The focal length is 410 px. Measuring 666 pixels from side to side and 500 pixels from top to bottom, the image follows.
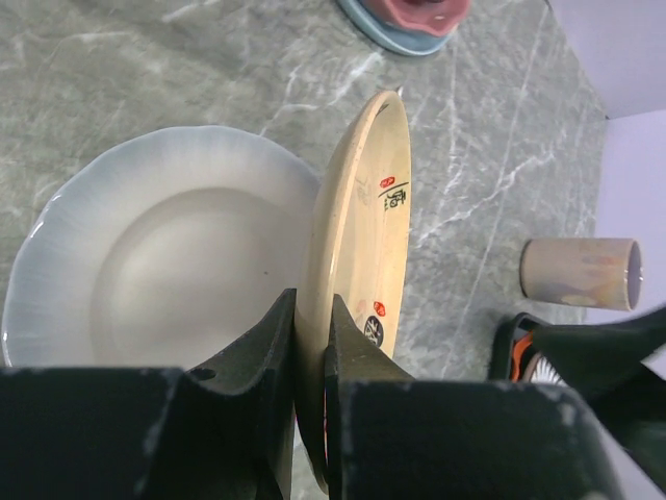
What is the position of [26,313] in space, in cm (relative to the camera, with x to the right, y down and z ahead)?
(-11.3, 2.2, 14.9)

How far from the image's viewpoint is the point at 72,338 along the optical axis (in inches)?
6.67

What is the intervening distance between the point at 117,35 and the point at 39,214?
95mm

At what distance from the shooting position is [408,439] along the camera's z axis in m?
0.031

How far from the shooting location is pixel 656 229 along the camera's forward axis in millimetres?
718

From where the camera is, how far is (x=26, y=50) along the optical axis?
0.175 metres

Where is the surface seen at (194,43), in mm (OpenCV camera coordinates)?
(-77, -117, 225)

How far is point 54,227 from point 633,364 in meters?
0.337

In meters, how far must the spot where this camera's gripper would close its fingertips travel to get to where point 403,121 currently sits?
0.087

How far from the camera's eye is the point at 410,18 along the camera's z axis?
0.304 meters

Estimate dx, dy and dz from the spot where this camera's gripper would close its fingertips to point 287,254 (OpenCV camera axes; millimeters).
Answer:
(-23, -16, 124)

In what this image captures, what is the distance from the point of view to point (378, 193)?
0.206 meters

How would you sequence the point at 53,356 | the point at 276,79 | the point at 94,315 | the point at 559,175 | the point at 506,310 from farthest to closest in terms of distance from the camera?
the point at 559,175 > the point at 506,310 > the point at 276,79 > the point at 94,315 > the point at 53,356

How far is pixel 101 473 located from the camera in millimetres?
30

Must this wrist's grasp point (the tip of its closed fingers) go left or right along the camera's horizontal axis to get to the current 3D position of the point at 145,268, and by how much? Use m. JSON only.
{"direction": "left", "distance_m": 0.091}

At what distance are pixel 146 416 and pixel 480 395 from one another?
0.029 m

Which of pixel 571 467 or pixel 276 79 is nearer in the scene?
pixel 571 467

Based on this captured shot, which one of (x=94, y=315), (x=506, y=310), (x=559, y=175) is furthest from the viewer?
(x=559, y=175)

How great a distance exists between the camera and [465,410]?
32 mm

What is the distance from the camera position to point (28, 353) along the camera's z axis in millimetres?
152

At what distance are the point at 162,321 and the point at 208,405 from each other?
19.2 cm

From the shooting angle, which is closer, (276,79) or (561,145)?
(276,79)

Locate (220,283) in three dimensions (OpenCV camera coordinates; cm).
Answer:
(-6.6, 1.8, 24.0)

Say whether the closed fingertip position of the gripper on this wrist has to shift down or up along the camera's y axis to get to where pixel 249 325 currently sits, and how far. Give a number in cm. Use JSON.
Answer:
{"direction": "down", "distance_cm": 2.8}

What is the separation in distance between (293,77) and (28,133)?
0.158 meters

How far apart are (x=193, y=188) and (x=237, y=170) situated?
0.025 m
